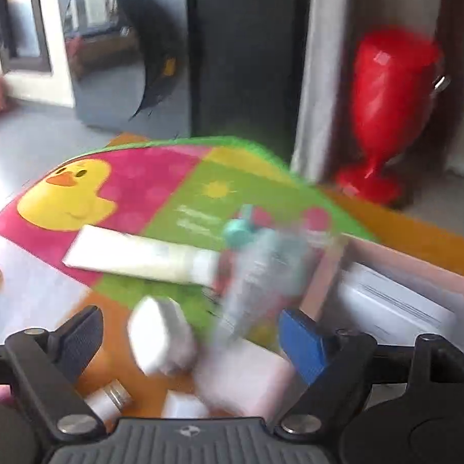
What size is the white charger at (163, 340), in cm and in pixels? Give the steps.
Physical size ~ 5.5 cm
Opposite edges: (152, 296), (172, 375)
Size in pixels = sqrt((172 - 152)**2 + (375 - 296)**2) = 81 px
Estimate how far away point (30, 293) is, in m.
0.292
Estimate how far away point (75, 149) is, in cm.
147.5
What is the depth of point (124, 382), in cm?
24.0
